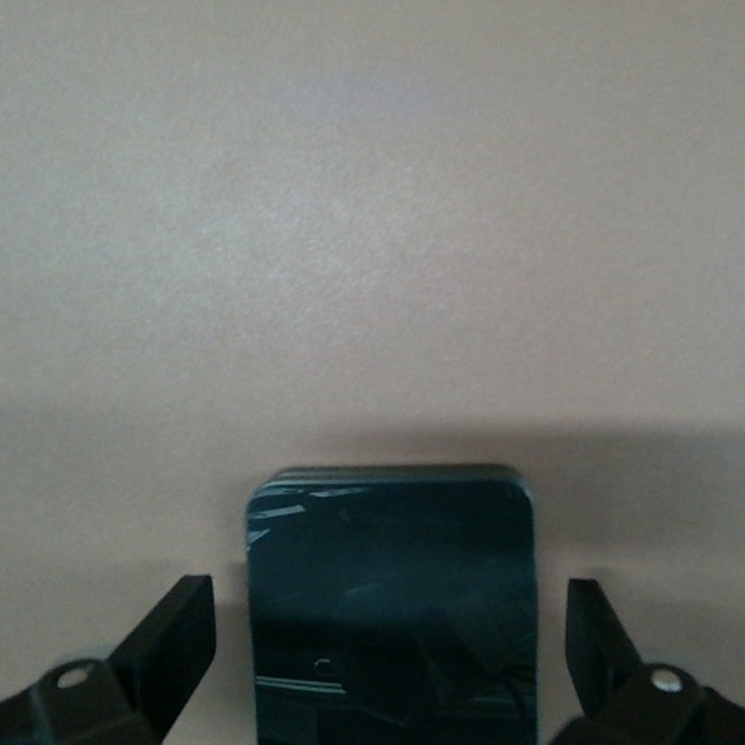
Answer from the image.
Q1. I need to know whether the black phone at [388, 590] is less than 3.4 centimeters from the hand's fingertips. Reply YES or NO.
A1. YES

